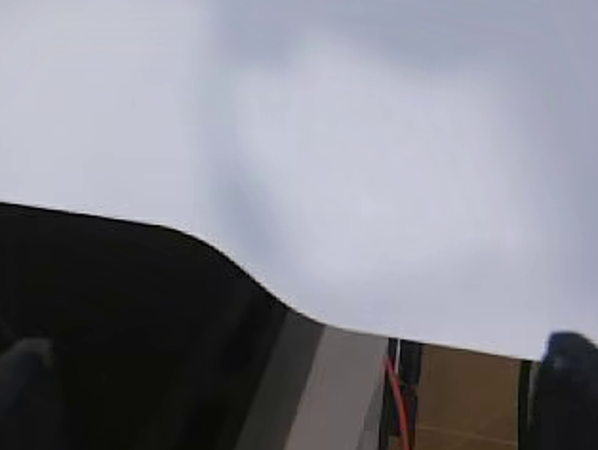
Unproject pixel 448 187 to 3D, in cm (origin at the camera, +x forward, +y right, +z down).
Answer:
(28.0, 4.5, -1.1)

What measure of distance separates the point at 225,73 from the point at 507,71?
83mm

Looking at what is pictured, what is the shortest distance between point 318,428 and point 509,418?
0.453m

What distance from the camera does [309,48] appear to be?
27.5 cm

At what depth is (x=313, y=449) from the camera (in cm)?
77.7

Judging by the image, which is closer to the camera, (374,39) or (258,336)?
(374,39)

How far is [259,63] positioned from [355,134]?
3.6 centimetres

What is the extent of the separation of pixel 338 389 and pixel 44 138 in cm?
60.1

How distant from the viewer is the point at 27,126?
29.3 centimetres

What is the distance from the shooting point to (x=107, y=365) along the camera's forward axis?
616 mm

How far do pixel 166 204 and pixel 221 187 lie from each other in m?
0.019

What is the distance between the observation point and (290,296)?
0.295 meters

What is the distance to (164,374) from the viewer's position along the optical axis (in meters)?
0.626

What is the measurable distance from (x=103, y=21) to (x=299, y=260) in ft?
0.310

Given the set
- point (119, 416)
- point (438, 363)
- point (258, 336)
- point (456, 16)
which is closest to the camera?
point (456, 16)

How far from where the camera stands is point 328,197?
0.285 meters

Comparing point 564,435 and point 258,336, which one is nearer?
point 564,435

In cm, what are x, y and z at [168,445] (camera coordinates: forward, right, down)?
(61.9, -8.5, 14.2)

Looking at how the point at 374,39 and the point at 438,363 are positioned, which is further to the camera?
the point at 438,363

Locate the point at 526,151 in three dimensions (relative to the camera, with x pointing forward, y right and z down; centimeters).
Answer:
(27.4, 6.7, -2.2)

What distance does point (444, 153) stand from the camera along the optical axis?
0.909 ft

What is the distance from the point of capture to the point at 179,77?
0.282 meters

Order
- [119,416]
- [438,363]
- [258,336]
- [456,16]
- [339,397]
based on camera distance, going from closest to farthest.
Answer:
[456,16] → [119,416] → [258,336] → [339,397] → [438,363]
